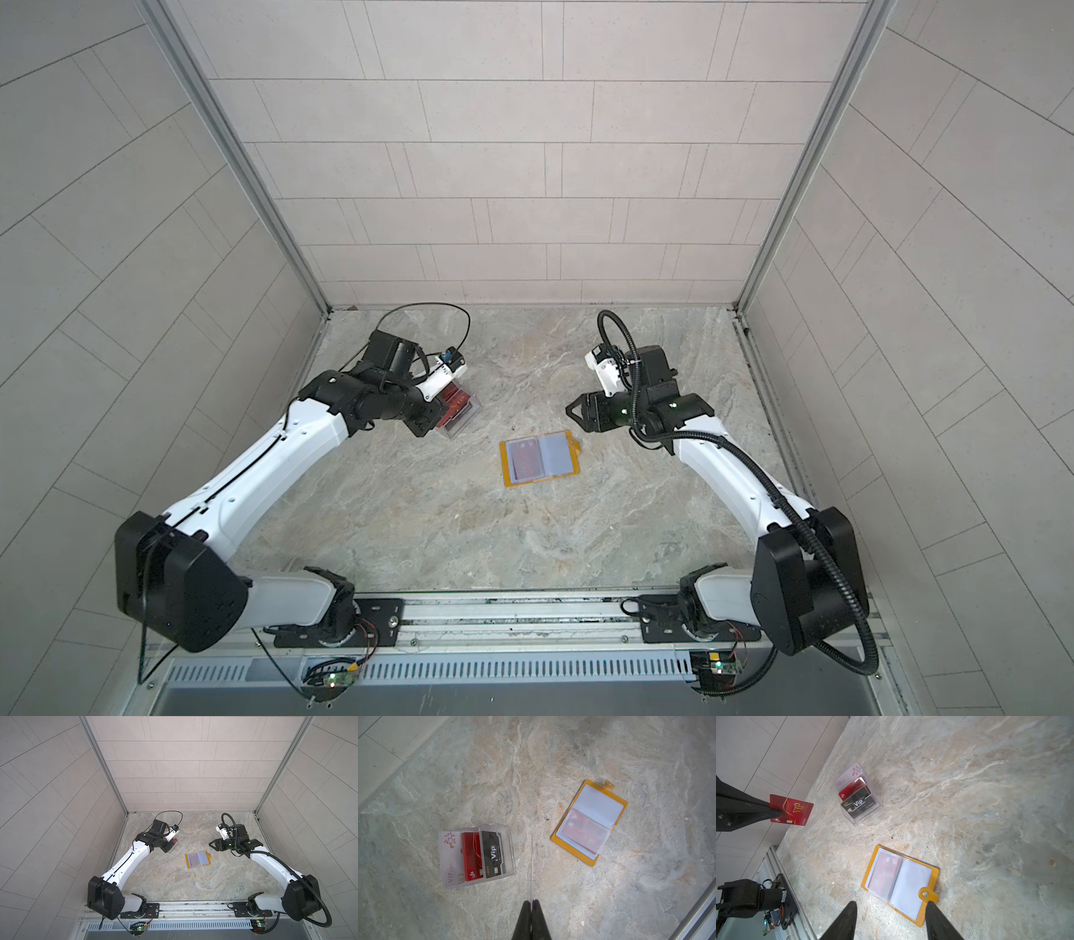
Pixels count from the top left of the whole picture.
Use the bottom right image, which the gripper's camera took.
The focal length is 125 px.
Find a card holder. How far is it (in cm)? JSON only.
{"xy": [933, 871], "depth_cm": 24.3}
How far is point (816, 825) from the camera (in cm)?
48.7
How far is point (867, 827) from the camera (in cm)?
36.1
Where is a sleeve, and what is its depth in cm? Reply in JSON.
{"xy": [878, 886], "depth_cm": 28.1}
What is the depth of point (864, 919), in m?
0.29
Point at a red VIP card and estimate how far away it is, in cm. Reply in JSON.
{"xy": [793, 811], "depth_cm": 21.5}
